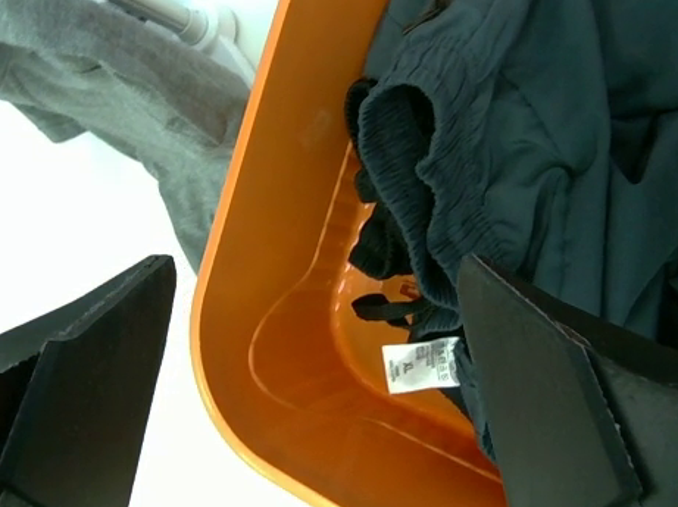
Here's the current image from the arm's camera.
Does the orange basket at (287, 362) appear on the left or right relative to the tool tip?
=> left
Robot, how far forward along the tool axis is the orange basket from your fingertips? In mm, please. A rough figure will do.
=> 74
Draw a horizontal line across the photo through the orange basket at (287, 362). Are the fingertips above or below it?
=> above
